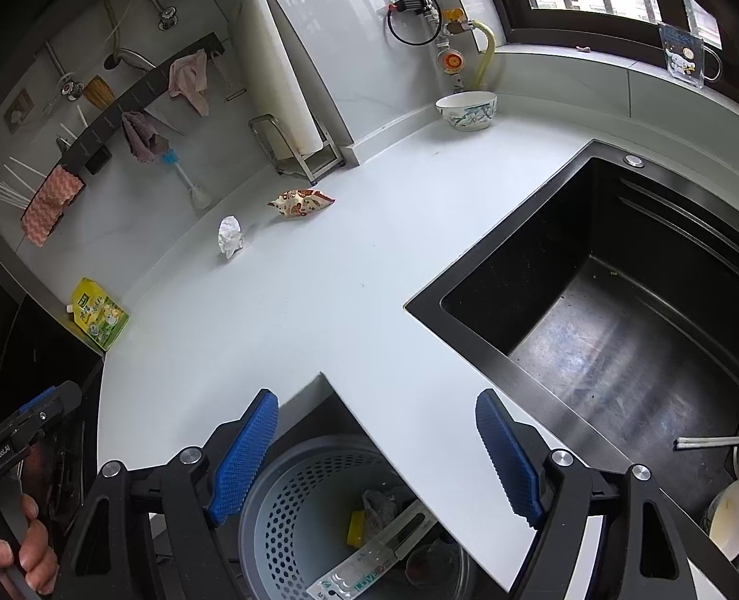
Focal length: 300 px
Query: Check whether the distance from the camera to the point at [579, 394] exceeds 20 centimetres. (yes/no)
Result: Yes
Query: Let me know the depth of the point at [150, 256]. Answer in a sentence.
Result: It's roughly 60.5 centimetres from the lens.
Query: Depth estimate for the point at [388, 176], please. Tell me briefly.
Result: Maybe 45.6 centimetres.
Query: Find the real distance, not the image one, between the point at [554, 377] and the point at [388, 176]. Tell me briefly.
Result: About 39.1 centimetres, straight-line.
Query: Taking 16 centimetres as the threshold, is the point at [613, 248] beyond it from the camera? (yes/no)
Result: Yes
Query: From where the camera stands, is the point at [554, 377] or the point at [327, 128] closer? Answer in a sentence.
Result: The point at [554, 377] sits closer.
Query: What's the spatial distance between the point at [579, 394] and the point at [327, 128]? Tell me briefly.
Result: Roughly 61.5 centimetres in a straight line.
